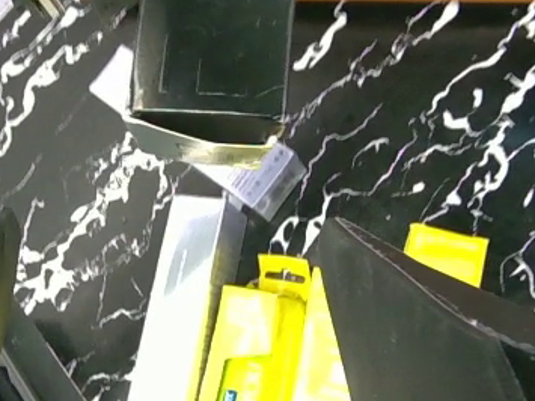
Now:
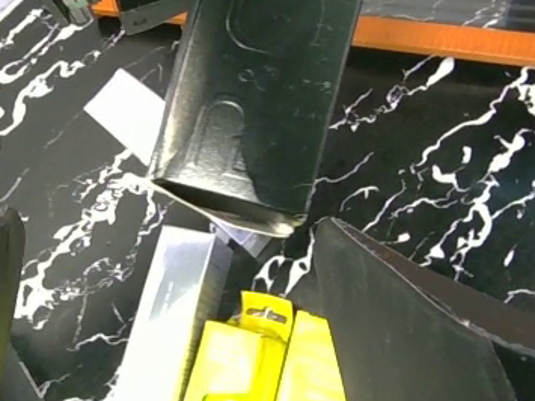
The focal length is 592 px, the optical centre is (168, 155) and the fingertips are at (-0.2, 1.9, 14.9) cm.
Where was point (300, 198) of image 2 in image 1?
[274, 100]
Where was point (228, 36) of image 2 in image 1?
out of view
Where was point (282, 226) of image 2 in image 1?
[264, 136]
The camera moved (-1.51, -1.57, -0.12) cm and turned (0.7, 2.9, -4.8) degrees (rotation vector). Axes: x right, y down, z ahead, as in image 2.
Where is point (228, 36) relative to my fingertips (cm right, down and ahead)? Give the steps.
In image 1: out of view, so can't triangulate
Depth ≈ 14.8 cm
Right of the camera = (x - centre x) × depth / focal length = (228 - 168) × 14.8 / 592 = 1.5 cm
Down from the camera = (y - centre y) × depth / focal length = (36 - 155) × 14.8 / 592 = -3.0 cm
From the fingertips = (right, down, depth) - fingertips = (1.5, -3.0, 14.8) - (-0.2, 1.9, 14.9) = (1.7, -4.9, -0.1) cm
Between the fingers? no
